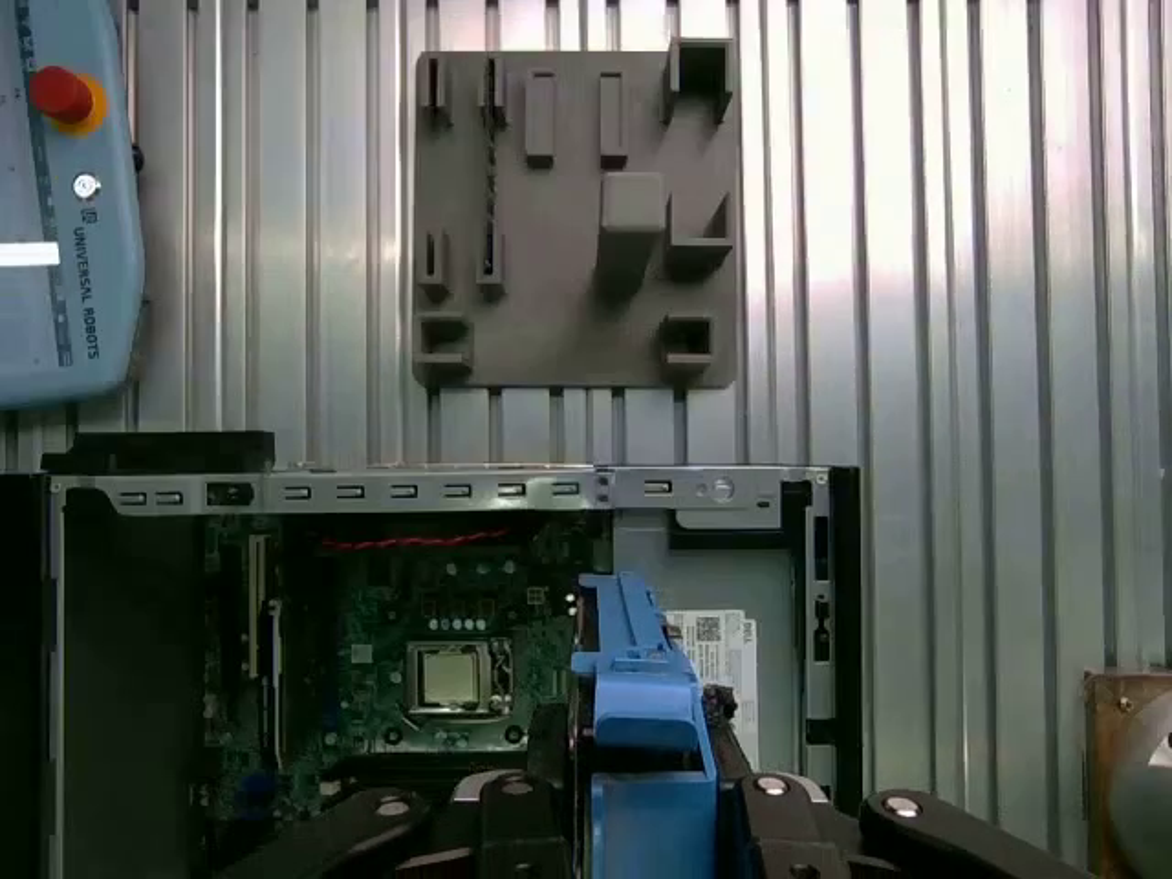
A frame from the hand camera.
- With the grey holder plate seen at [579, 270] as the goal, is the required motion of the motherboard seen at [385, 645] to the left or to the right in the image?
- Right
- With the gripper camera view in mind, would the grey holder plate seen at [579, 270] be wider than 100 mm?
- Yes
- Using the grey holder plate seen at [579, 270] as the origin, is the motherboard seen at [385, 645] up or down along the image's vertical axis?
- Down
